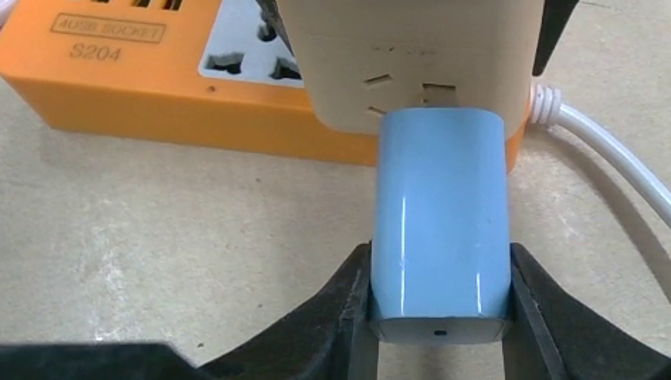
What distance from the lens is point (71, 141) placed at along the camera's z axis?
21.8 cm

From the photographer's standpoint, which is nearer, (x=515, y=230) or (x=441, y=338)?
(x=441, y=338)

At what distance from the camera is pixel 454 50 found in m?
0.126

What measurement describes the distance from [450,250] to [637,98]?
0.130 metres

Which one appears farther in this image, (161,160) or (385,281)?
(161,160)

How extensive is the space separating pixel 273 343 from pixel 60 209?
0.142 metres

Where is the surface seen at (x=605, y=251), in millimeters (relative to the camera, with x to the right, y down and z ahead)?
(83, 19, 180)

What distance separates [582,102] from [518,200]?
45mm

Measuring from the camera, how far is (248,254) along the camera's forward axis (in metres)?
0.194

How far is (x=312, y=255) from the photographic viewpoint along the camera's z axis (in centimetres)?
19.1

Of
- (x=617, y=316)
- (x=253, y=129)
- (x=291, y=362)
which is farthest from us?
(x=253, y=129)

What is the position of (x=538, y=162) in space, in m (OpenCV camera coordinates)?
(0.067, -0.009, 0.195)

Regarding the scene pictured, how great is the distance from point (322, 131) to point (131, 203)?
0.213 ft

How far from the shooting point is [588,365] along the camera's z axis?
6.9cm

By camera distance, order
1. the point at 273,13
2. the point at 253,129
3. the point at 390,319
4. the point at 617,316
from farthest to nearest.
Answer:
the point at 253,129, the point at 617,316, the point at 273,13, the point at 390,319

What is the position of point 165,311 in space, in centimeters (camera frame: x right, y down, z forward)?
(-4.7, 3.4, 19.0)

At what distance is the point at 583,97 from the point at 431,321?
0.129 m

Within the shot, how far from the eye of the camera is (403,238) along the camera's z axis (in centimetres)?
11.5

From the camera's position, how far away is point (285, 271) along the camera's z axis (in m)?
0.190

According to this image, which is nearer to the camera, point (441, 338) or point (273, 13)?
point (441, 338)

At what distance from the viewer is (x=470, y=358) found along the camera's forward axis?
0.568 feet

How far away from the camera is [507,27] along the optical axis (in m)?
0.118

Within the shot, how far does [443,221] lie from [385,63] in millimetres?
40
